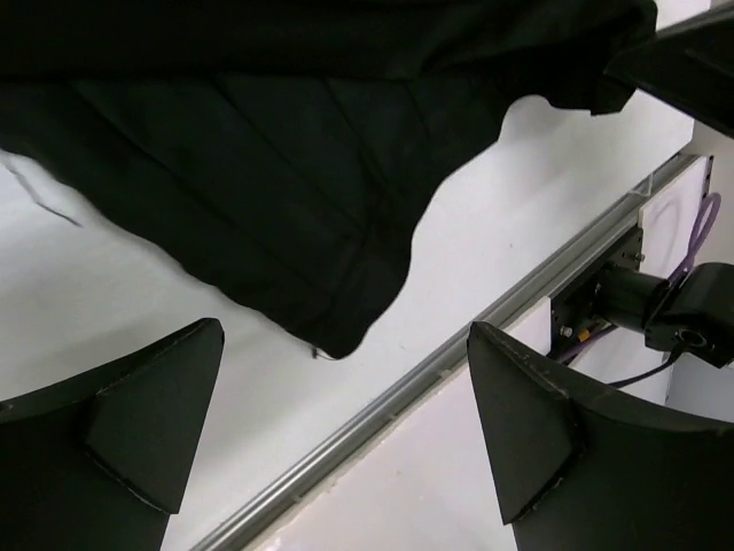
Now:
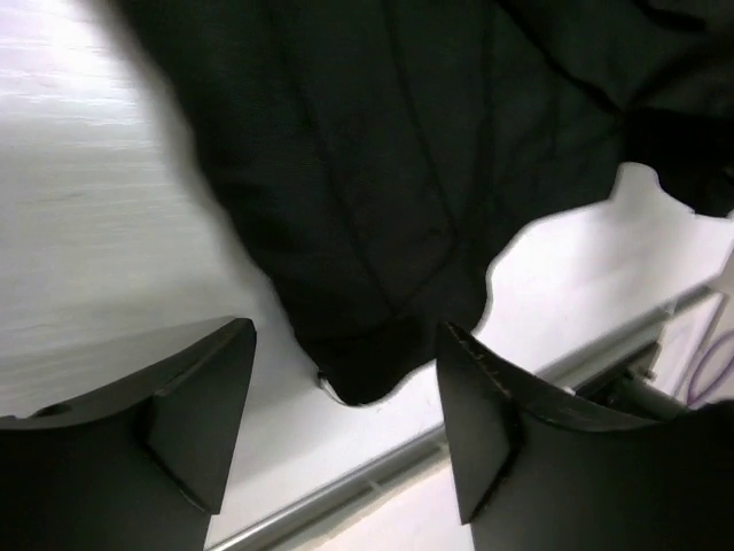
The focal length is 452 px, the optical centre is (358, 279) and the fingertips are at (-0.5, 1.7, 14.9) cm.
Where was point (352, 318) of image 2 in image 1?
[305, 312]
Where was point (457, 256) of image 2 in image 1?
[369, 246]
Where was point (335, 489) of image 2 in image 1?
[358, 428]
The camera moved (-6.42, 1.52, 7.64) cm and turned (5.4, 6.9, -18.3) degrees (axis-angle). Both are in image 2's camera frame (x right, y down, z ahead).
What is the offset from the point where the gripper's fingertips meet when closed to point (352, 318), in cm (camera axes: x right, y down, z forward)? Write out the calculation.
Match in image 1: (305, 312)
Lens distortion: small
Corrected for the turn = (305, 312) rotated by (-5.4, -6.9, 18.3) degrees = (234, 328)
Disparity in x = 234 - 352 = -118 px
Pixels from centre = 234 - 358 = -124 px
Depth = (focal length * move right - pixels from centre * move ahead) / disparity = (452 * (-6.42) - (-124) * 7.64) / (-118) = (-2901.84 - (-947.36)) / (-118) = -1954.48 / (-118) = 16.6 cm
Right of the camera = (x - centre x) * depth / focal length = (352 - 358) * 16.6 / 452 = -0.2 cm
Down from the camera = (y - centre y) * depth / focal length = (318 - 279) * 16.6 / 452 = 1.4 cm
Offset = (right, down, depth) - fingertips = (-0.2, 1.4, 16.6) - (-0.5, 1.7, 14.9) = (0.3, -0.3, 1.7) cm
Is that point where the fingertips would close? maybe
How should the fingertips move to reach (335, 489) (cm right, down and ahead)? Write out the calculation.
Match in image 1: (358, 428)
Lens distortion: small
Corrected for the turn = (358, 428) rotated by (-5.4, -6.9, 18.3) degrees = (247, 462)
Disparity in x = 247 - 335 = -88 px
Pixels from centre = 247 - 358 = -111 px
Depth = (focal length * move right - pixels from centre * move ahead) / disparity = (452 * (-6.42) - (-111) * 7.64) / (-88) = (-2901.84 - (-848.04)) / (-88) = -2053.8 / (-88) = 23.3 cm
Right of the camera = (x - centre x) * depth / focal length = (335 - 358) * 23.3 / 452 = -1.2 cm
Down from the camera = (y - centre y) * depth / focal length = (489 - 279) * 23.3 / 452 = 10.8 cm
Offset = (right, down, depth) - fingertips = (-1.2, 10.8, 23.3) - (-0.5, 1.7, 14.9) = (-0.7, 9.1, 8.4) cm
Is that point where the fingertips would close? no
